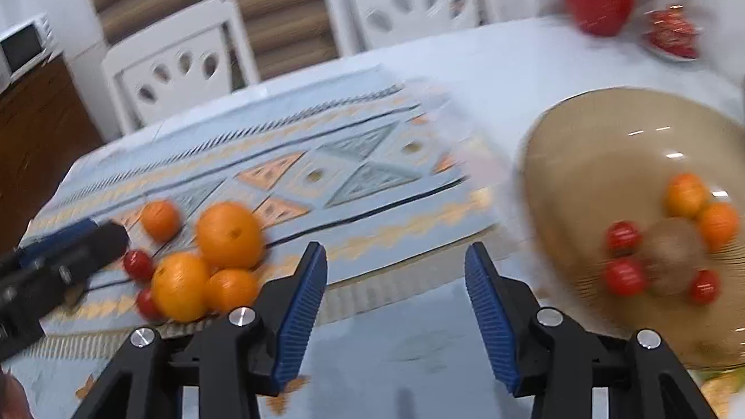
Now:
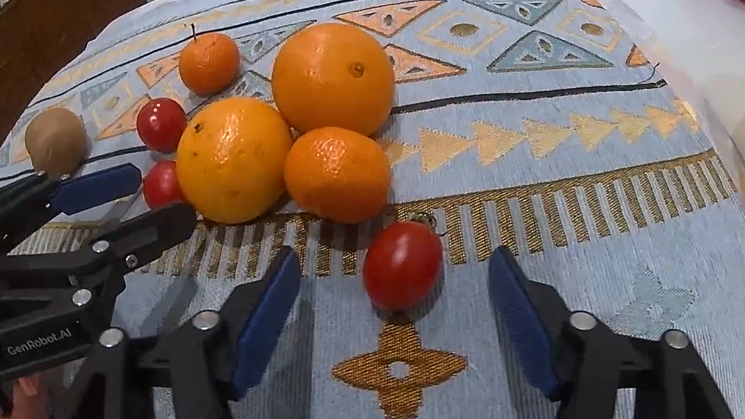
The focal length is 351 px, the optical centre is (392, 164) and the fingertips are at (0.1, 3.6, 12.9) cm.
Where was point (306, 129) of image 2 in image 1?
[217, 269]
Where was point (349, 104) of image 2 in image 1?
[235, 252]
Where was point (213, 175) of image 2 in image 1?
[172, 298]
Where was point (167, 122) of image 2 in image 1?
[141, 266]
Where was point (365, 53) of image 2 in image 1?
[241, 220]
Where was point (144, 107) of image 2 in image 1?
[125, 256]
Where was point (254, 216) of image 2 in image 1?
[197, 318]
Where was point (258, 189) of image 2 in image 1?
[196, 303]
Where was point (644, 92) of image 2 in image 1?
[442, 192]
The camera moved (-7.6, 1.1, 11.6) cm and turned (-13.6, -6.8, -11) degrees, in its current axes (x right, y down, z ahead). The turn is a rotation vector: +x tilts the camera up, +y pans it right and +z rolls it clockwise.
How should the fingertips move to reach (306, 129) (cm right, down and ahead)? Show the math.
Match in image 1: (217, 269)
Lens distortion: too large to triangulate
Estimated depth ≈ 14.7 cm
Right of the camera = (x - centre x) · depth / focal length = (306 - 392) · 14.7 / 351 = -3.6 cm
Down from the camera = (y - centre y) · depth / focal length = (129 - 164) · 14.7 / 351 = -1.5 cm
From the fingertips = (right, down, depth) - fingertips = (-3.6, -1.5, 14.7) - (0.1, 3.6, 12.9) = (-3.7, -5.1, 1.8) cm
Between the fingers? no
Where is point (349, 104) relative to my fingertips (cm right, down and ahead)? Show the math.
Match in image 1: (235, 252)
Lens distortion: too large to triangulate
Estimated depth ≈ 14.2 cm
Right of the camera = (x - centre x) · depth / focal length = (349 - 392) · 14.2 / 351 = -1.7 cm
Down from the camera = (y - centre y) · depth / focal length = (104 - 164) · 14.2 / 351 = -2.4 cm
From the fingertips = (right, down, depth) - fingertips = (-1.7, -2.4, 14.2) - (0.1, 3.6, 12.9) = (-1.8, -6.0, 1.3) cm
Between the fingers? no
